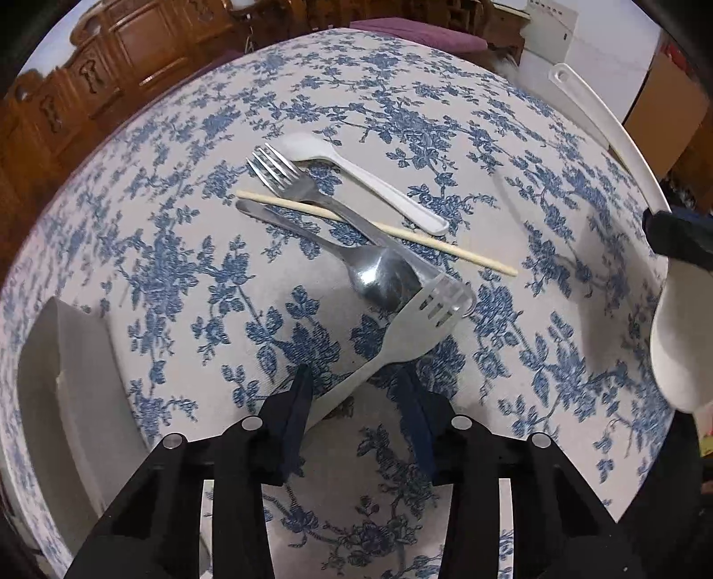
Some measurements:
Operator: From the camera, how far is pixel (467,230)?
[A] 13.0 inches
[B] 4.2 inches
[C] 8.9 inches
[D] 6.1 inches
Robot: D
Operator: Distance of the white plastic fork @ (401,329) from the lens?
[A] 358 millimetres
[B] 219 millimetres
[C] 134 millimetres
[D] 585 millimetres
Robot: C
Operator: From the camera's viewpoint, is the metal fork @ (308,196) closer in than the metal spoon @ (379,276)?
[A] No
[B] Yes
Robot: A
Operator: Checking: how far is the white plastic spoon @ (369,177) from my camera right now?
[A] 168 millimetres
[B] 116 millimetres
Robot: A
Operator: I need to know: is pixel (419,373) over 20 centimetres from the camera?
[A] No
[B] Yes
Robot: A
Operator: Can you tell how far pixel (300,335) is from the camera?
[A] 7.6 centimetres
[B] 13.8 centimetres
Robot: B
